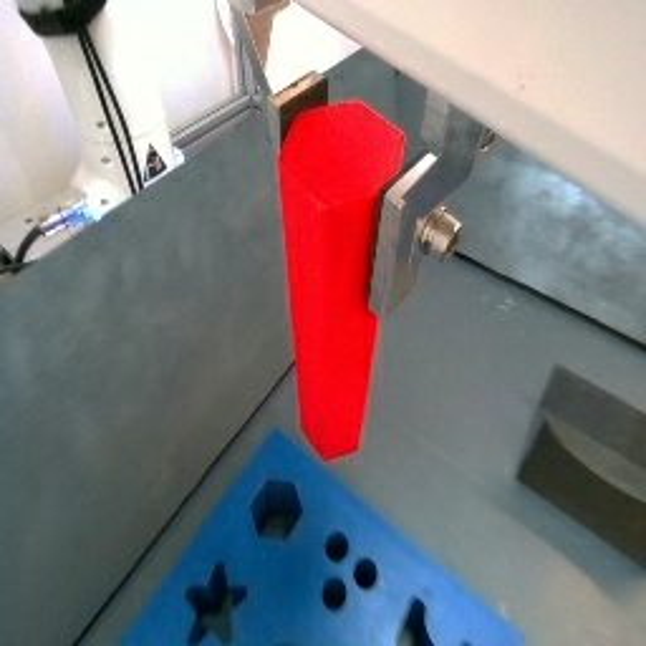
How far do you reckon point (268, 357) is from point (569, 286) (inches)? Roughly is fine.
16
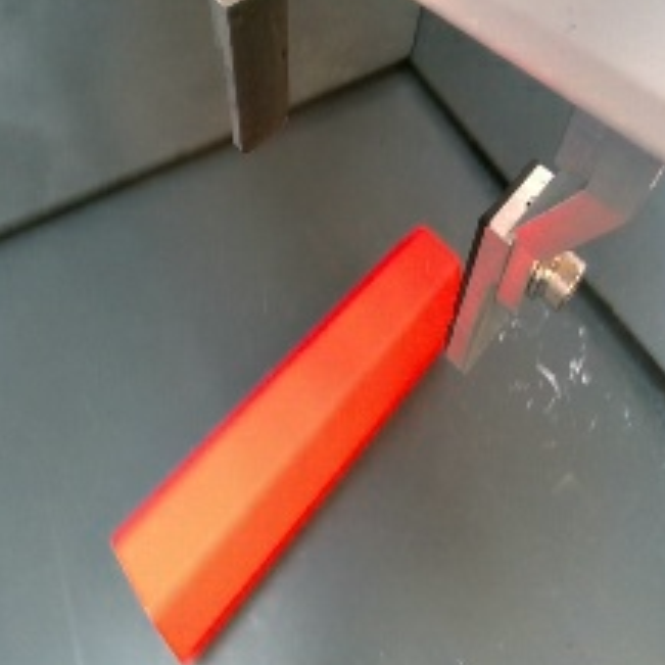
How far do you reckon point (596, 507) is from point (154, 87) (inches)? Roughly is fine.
10
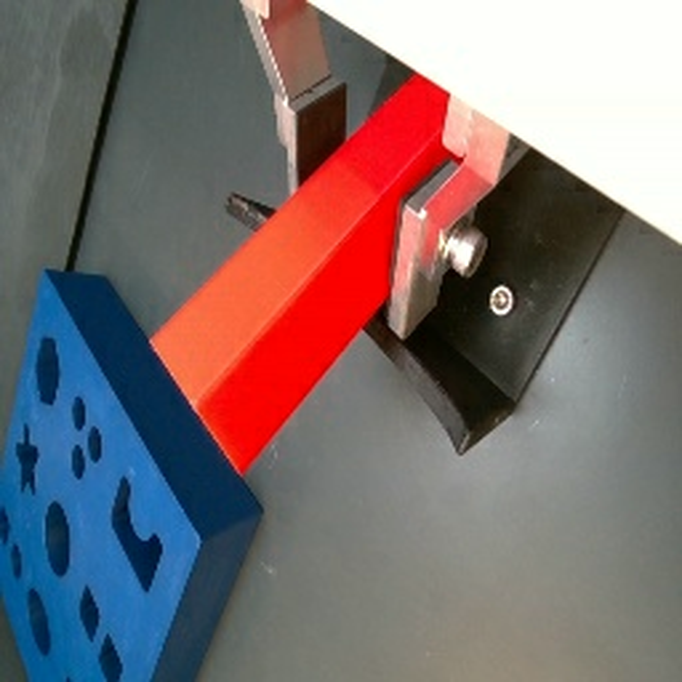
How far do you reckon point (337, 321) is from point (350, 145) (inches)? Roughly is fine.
2
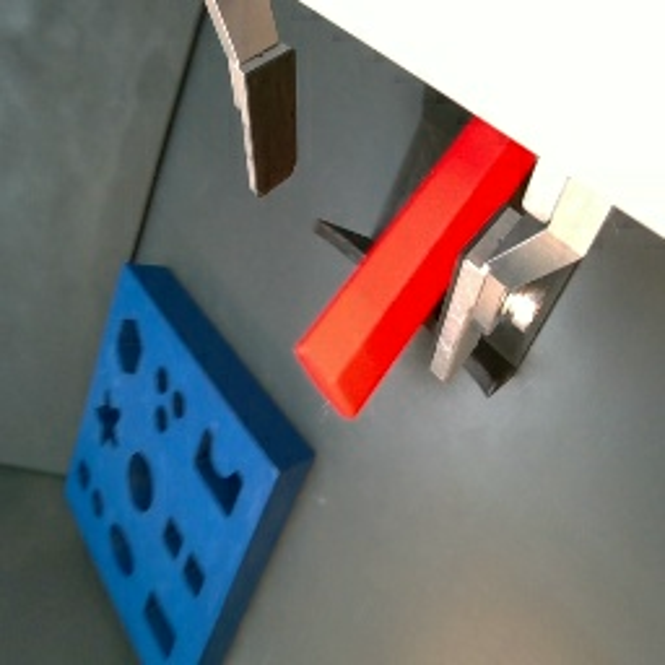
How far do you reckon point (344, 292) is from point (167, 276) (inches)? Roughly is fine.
11
